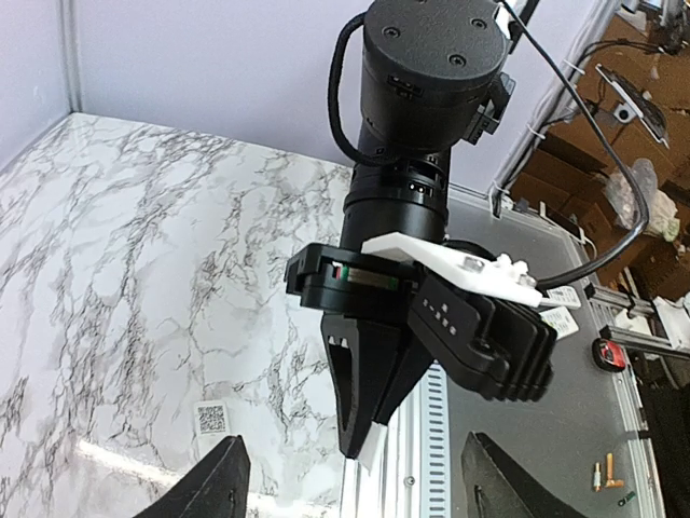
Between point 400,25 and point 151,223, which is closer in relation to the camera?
point 400,25

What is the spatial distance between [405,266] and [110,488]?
357 millimetres

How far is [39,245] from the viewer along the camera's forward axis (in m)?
0.40

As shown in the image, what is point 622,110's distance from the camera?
605mm

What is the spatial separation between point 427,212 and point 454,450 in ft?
1.11

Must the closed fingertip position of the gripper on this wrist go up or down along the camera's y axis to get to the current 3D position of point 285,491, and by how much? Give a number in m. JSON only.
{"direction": "down", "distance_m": 0.174}

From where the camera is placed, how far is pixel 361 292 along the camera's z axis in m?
0.16

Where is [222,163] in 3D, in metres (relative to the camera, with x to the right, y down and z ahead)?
(-0.236, -0.188, 0.620)

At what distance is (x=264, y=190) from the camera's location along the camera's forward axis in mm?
599

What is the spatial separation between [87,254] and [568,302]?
81.1 centimetres

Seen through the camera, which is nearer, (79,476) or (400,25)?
(400,25)

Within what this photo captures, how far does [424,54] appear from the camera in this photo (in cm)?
11.7

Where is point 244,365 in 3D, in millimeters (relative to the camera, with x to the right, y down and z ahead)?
(-124, 113, 396)

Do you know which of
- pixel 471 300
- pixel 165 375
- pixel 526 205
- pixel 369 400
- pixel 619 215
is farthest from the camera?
pixel 619 215

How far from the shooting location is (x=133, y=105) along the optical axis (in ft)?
2.18

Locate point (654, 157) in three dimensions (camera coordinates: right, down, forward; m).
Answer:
(1.968, -0.711, 1.723)

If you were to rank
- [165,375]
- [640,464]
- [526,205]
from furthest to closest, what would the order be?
[526,205]
[640,464]
[165,375]

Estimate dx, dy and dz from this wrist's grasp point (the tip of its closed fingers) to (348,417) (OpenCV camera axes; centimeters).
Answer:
(-0.3, 2.6, 8.7)

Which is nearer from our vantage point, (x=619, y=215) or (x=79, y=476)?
(x=79, y=476)

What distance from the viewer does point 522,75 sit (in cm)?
57.6

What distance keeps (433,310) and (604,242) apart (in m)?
1.98

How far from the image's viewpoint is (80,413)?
0.29 metres

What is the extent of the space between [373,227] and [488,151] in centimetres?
63.7

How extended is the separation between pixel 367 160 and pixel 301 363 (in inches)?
11.57

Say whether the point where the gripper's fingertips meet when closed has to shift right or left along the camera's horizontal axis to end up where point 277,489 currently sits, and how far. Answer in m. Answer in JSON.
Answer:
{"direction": "left", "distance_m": 0.076}

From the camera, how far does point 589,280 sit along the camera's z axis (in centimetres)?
70.3

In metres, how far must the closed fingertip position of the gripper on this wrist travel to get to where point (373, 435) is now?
0.09
